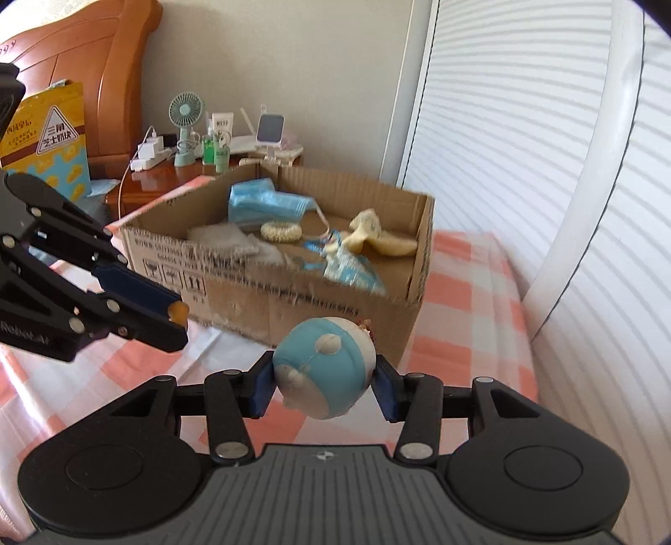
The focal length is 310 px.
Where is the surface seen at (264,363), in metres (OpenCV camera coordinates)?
(-0.024, 0.030, 0.120)

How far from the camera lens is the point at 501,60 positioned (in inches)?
15.64

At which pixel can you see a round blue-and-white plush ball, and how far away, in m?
[323, 369], 0.115 m

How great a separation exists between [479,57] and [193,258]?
0.680 metres

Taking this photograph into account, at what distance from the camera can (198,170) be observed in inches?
28.72

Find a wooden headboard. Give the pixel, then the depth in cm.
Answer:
(105, 63), 56.1 cm

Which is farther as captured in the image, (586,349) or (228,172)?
(228,172)

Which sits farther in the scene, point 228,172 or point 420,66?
point 420,66

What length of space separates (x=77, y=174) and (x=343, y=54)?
835mm

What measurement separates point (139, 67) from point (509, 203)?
0.993 meters

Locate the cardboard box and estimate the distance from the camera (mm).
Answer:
[294, 294], 203 mm

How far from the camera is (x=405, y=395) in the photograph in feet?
0.316

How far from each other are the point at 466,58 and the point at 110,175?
1001 millimetres

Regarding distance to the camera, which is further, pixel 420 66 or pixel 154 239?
pixel 420 66

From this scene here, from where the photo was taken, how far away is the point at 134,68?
0.598 metres

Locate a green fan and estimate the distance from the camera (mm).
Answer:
[185,122], 709 mm

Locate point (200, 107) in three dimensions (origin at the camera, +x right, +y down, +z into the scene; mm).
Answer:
(-337, -486, 695)

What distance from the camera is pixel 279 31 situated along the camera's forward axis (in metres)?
0.709

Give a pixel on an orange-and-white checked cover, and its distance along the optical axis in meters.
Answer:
(461, 302), 0.317 meters

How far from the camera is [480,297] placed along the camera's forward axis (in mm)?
328

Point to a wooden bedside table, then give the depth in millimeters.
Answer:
(168, 176), 691 millimeters

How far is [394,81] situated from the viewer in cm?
82.5

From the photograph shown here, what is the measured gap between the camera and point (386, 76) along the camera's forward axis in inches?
32.08
